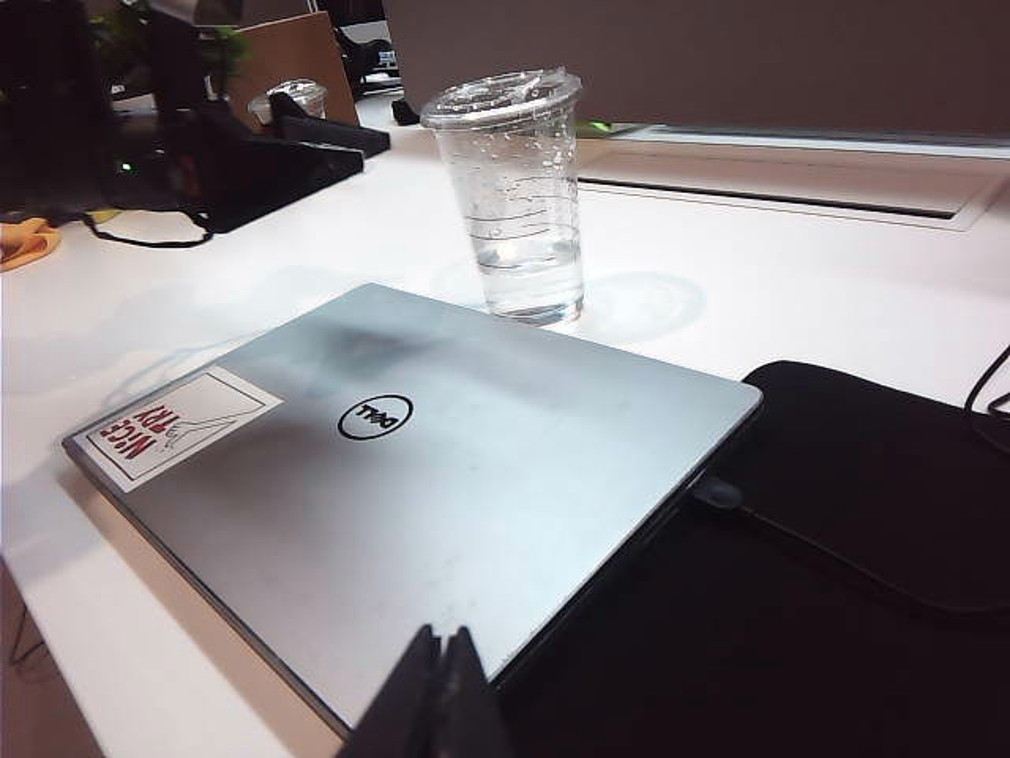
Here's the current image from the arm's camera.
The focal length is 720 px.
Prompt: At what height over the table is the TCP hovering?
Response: 14.4 centimeters

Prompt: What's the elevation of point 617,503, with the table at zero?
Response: 2.3 centimeters

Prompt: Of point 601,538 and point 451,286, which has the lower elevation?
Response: Point 451,286

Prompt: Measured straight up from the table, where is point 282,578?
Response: 2.2 centimeters

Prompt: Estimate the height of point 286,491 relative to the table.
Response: 2.2 centimeters

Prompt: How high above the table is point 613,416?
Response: 2.2 centimeters

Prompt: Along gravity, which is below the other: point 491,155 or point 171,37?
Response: Point 491,155

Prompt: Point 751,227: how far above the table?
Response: 0.0 centimeters

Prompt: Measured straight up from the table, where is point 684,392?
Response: 2.2 centimeters

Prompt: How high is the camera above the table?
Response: 22.3 centimeters

